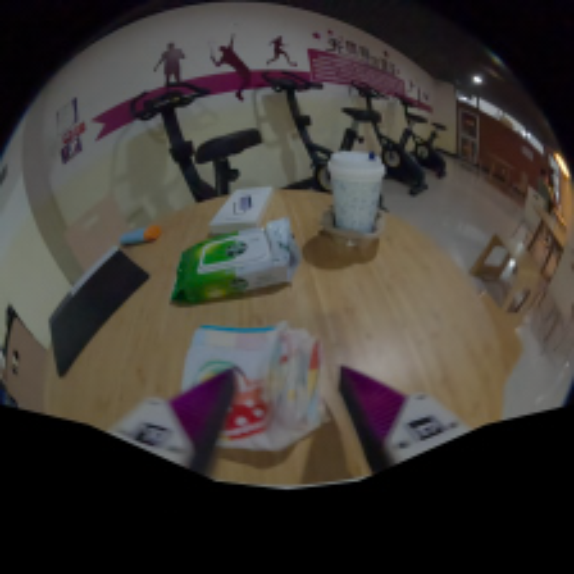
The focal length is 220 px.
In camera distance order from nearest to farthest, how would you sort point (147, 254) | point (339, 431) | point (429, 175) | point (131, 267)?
point (339, 431)
point (131, 267)
point (147, 254)
point (429, 175)

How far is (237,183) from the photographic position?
6.614 feet

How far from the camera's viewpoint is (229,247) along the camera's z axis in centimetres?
34.4

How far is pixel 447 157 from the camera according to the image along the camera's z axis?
4.308 metres

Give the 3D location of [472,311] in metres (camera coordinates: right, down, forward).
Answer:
(0.288, 0.039, 0.255)

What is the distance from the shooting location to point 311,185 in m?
2.513

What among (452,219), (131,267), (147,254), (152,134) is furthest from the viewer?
(452,219)

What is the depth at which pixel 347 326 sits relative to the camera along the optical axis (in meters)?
0.273

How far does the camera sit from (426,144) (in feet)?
9.133

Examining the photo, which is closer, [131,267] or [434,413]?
[434,413]

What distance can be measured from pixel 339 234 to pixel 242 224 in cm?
19.7

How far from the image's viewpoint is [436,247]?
36.5 cm

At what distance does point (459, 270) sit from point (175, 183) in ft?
6.622

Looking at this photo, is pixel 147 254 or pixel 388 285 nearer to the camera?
pixel 388 285

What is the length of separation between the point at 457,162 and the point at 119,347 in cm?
724.5

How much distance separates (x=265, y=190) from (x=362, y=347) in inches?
17.37

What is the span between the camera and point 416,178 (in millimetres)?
2307

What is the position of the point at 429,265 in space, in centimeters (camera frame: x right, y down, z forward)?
(24.6, -3.6, 33.2)

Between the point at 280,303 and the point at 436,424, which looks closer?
the point at 436,424

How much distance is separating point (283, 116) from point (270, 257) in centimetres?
227.4

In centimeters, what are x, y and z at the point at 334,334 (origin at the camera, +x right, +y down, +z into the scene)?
(5.8, 5.9, 26.8)

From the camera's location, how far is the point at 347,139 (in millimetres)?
1452

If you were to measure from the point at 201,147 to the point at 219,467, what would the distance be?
3.264 feet
